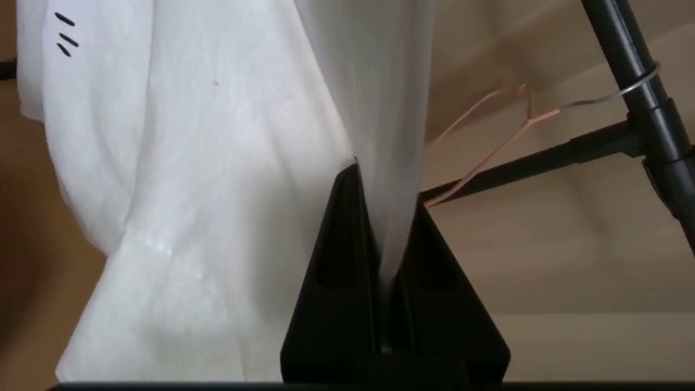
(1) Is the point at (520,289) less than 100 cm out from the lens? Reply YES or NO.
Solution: YES.
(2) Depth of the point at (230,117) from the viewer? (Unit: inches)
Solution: 6.9 in.
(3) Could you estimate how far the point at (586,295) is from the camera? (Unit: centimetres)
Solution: 60.0 cm.
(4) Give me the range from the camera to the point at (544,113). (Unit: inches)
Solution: 20.5 in.
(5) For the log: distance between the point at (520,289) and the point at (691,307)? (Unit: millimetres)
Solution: 242 mm.
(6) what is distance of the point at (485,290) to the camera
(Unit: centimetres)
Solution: 74.7 cm.
